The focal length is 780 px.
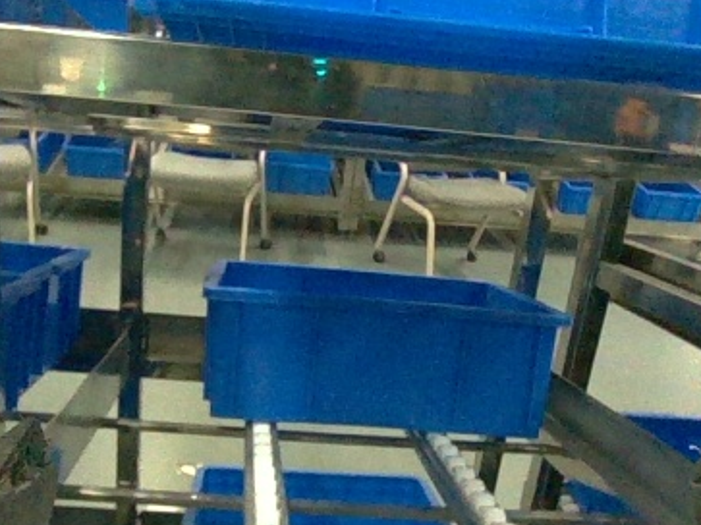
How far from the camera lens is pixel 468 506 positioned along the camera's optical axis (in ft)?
2.728

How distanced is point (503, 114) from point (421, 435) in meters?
0.656

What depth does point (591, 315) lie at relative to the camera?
1260mm

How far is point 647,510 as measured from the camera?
0.874 meters

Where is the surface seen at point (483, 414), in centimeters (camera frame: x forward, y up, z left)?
(103.6, -20.2, -17.6)

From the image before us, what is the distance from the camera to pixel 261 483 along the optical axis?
31.78 inches

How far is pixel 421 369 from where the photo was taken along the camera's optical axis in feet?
3.322

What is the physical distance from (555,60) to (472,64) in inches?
1.98

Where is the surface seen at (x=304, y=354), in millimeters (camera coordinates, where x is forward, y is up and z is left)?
(988, -118, 59)

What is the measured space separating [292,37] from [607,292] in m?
0.900

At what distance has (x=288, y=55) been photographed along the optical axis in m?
0.446

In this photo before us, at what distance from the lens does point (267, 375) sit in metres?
0.988

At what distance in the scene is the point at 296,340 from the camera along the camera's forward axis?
0.984 metres

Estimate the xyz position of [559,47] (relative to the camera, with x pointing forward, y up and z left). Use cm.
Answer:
(47.2, 12.8, -12.4)

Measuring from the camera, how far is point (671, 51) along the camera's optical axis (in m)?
0.469

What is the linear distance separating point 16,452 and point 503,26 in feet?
1.380

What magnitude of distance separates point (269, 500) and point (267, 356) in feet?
0.819
